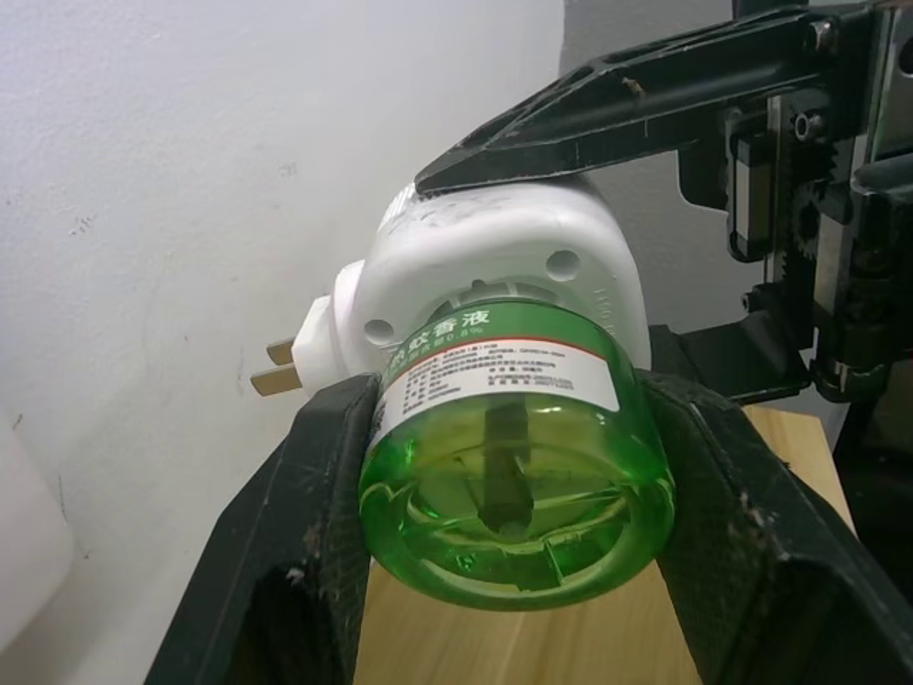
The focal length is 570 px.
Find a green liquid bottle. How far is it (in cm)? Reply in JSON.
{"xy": [515, 488], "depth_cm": 7.1}
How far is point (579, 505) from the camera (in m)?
0.073
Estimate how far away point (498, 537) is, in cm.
7.5
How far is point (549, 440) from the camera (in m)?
0.067
